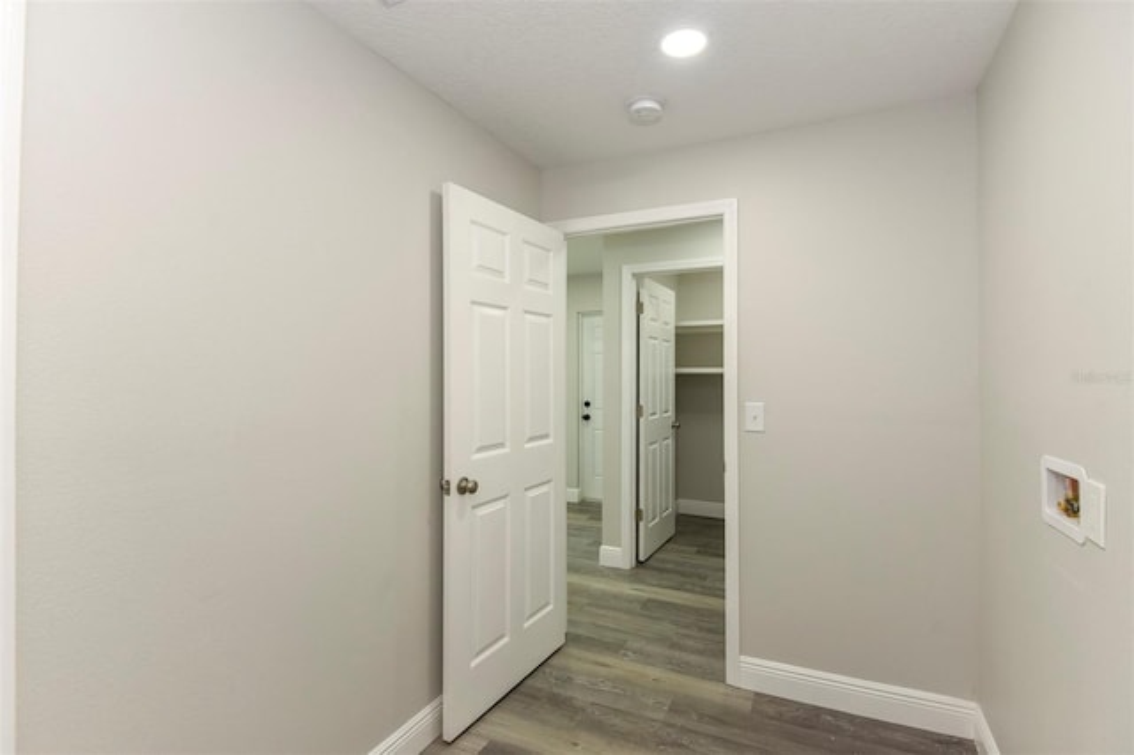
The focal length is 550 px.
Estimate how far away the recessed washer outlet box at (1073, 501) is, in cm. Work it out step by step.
Endpoints: (1043, 456), (1103, 547)
Actual size ≈ 24.7 cm
Size in pixels = √((1103 − 1043)² + (547 − 456)²) = 109 px
Distance = focal length × actual size / size in pixels = 550 × 24.7 / 109 = 124.6 cm
